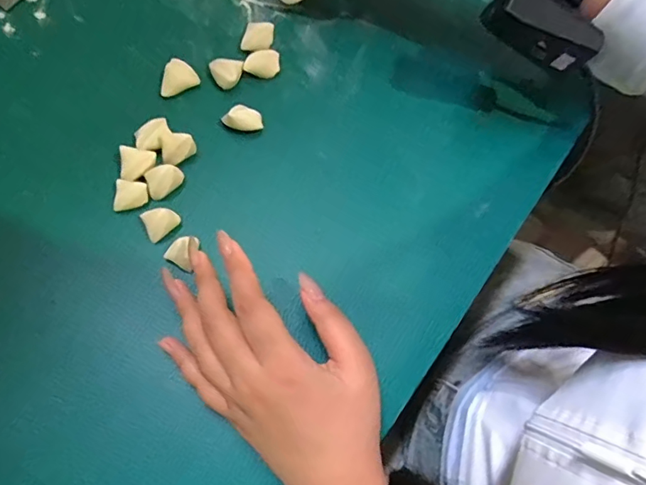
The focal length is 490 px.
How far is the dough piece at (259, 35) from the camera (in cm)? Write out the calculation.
Opposite edges: (241, 38), (274, 38)
True size ≈ 2.5 cm
Size in the image = 274 − 241 = 33 px
Depth = focal length × true size ÷ size in the image = 490 × 2.5 ÷ 33 = 37.1 cm
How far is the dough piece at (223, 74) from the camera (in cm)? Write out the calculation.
Opposite edges: (209, 71), (243, 71)
True size ≈ 2.6 cm
Size in the image = 243 − 209 = 34 px
Depth = focal length × true size ÷ size in the image = 490 × 2.6 ÷ 34 = 37.5 cm
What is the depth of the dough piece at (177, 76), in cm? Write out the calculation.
Opposite edges: (175, 58), (175, 97)
True size ≈ 2.9 cm
Size in the image = 97 − 58 = 39 px
Depth = focal length × true size ÷ size in the image = 490 × 2.9 ÷ 39 = 36.4 cm
